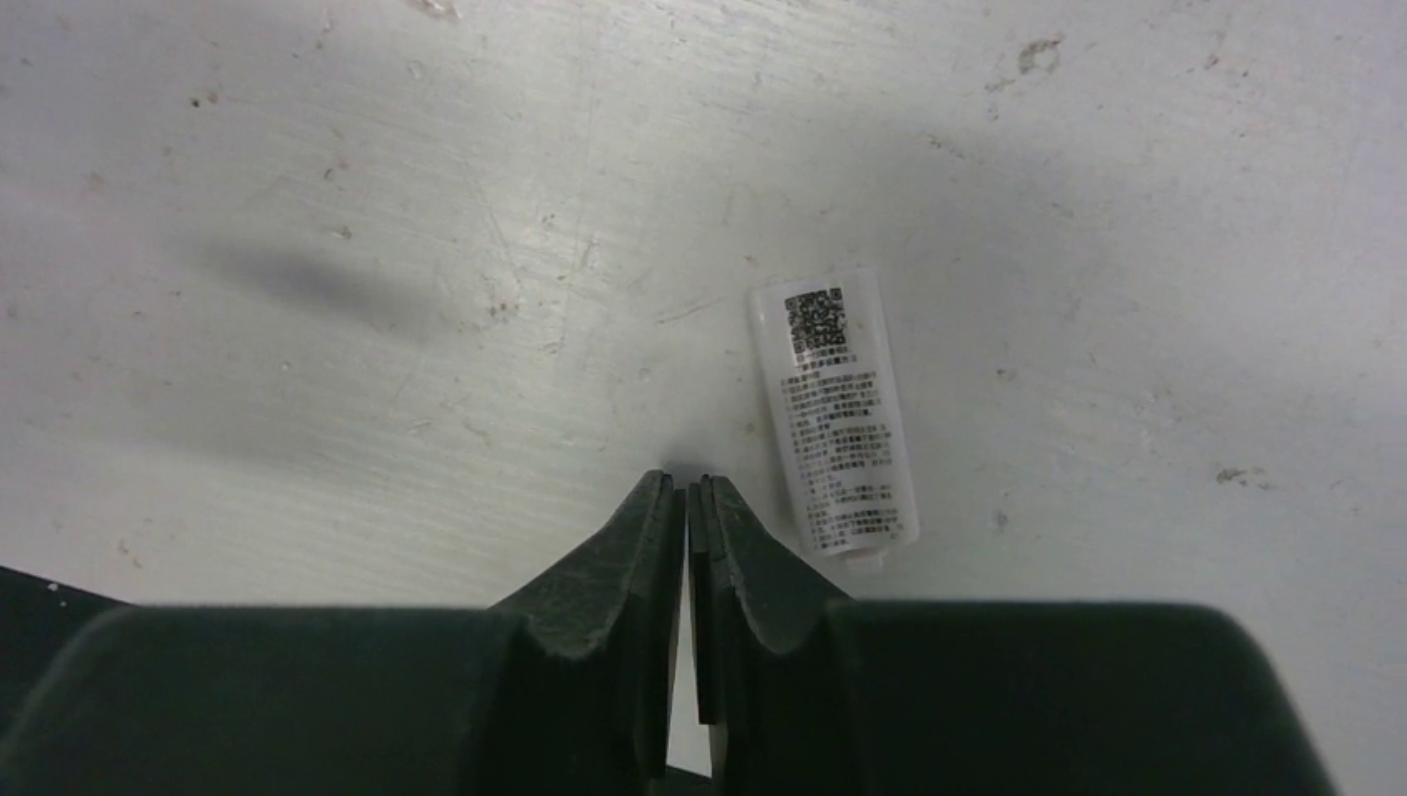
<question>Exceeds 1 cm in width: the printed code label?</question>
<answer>yes</answer>
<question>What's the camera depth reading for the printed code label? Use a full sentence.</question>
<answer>The estimated depth of the printed code label from the camera is 14 cm.</answer>
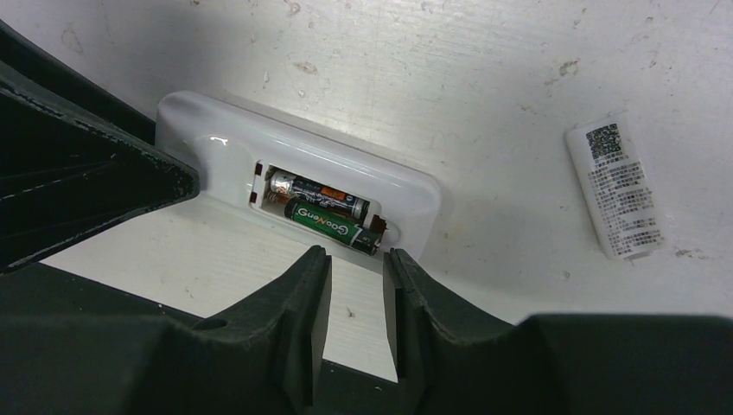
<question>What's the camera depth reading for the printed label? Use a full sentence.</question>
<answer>The estimated depth of the printed label from the camera is 15 cm.</answer>
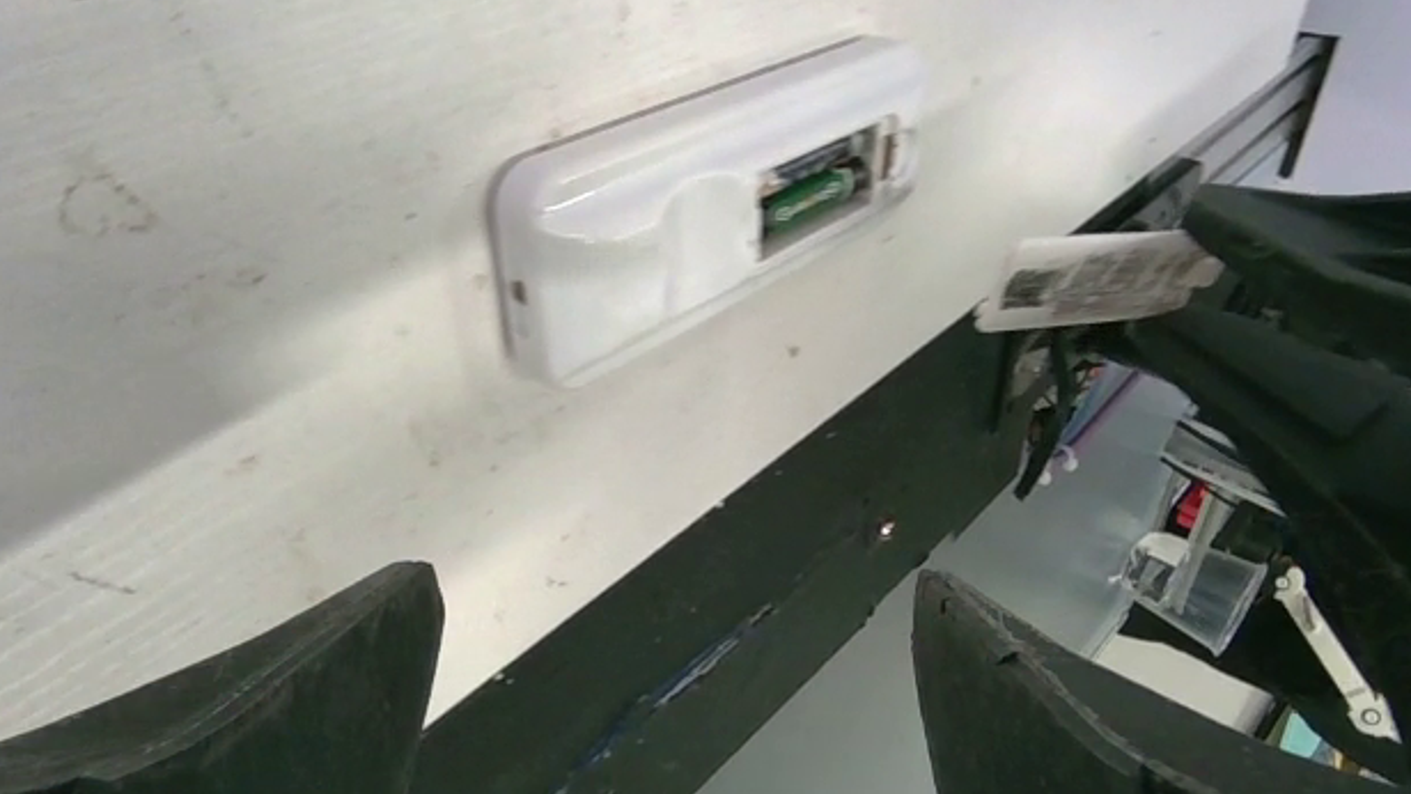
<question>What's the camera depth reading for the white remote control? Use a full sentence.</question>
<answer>The estimated depth of the white remote control from the camera is 20 cm.</answer>
